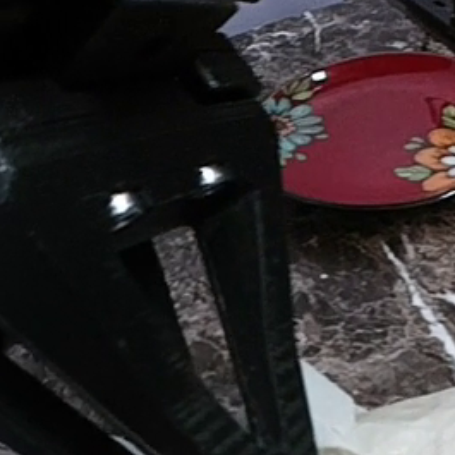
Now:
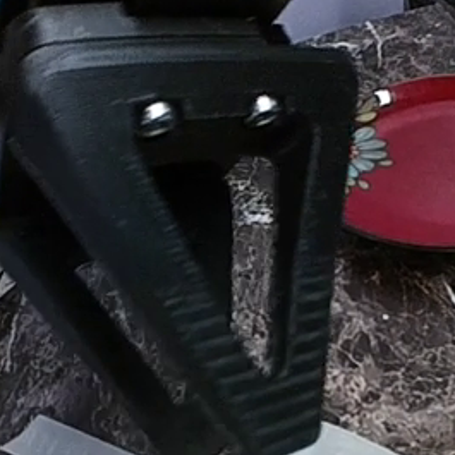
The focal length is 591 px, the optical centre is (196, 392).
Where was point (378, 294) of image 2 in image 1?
[316, 256]
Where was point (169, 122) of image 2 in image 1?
moved
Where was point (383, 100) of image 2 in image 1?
[319, 80]
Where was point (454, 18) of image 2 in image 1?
[390, 4]
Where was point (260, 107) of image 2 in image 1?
moved
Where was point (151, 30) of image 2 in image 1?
moved
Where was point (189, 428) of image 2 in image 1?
moved
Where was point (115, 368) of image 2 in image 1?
moved
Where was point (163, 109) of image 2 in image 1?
moved
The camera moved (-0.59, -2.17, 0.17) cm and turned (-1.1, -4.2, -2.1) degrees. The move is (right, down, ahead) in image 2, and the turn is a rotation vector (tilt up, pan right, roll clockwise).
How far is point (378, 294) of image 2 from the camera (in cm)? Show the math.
In image 1: (316, 256)
Lens distortion: too large to triangulate
Estimated depth ≈ 26.3 cm
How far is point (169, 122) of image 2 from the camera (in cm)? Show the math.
In image 1: it moved, so can't triangulate
Estimated depth ≈ 9.0 cm
